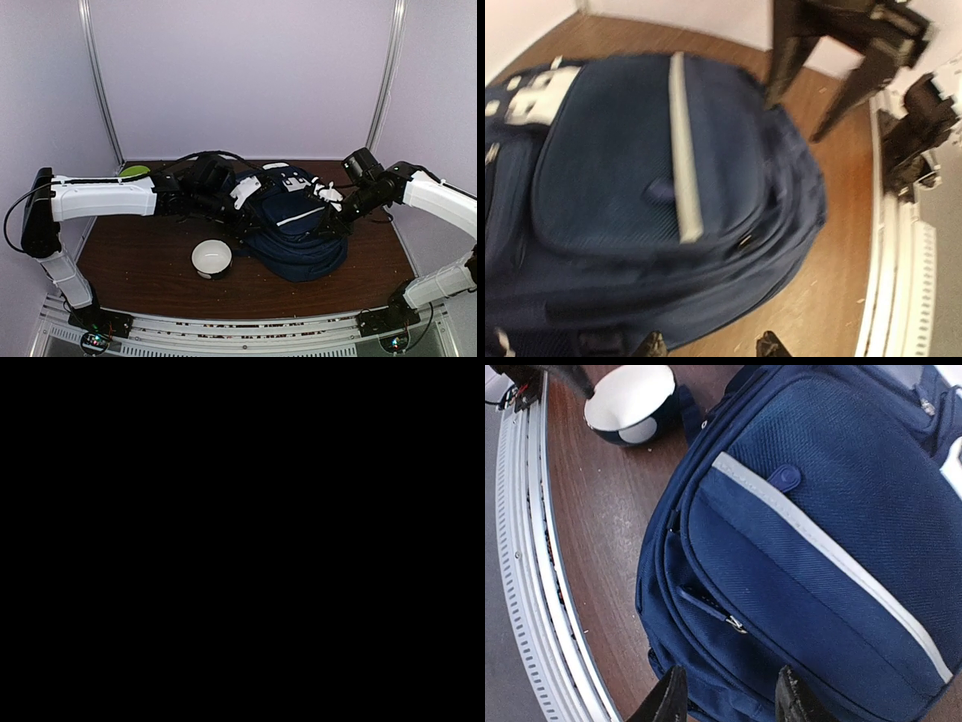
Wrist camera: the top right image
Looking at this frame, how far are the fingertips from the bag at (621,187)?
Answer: 110 mm.
